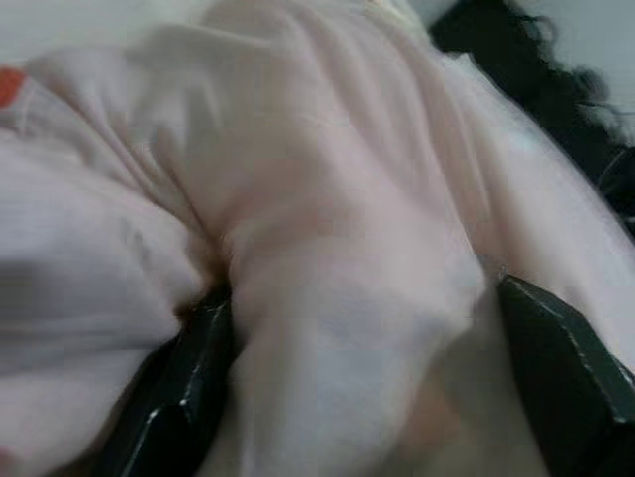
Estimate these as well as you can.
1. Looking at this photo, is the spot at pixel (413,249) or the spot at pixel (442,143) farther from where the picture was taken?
The spot at pixel (442,143) is further.
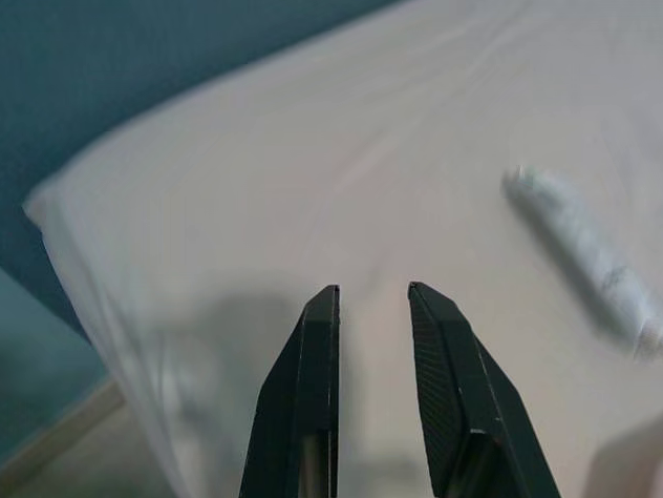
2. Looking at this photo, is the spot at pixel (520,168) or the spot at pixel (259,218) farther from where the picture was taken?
The spot at pixel (520,168) is further.
